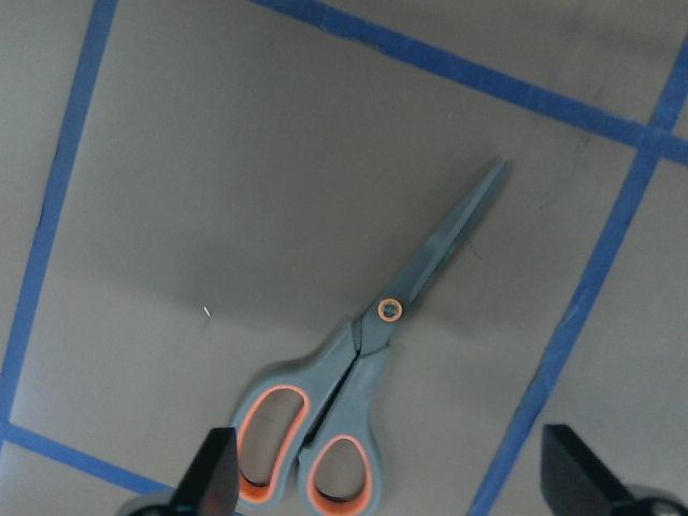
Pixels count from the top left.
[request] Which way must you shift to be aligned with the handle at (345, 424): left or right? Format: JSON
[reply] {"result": "left"}
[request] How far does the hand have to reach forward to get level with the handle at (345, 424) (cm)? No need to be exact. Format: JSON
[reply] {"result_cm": 7}
